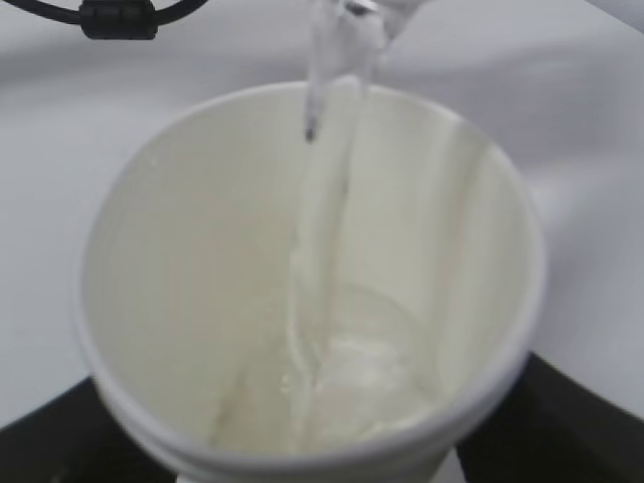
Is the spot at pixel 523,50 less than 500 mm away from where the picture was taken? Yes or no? yes
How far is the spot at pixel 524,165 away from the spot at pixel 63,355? 232 mm
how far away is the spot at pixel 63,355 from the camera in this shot 194 mm
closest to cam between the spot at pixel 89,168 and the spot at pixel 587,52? the spot at pixel 89,168
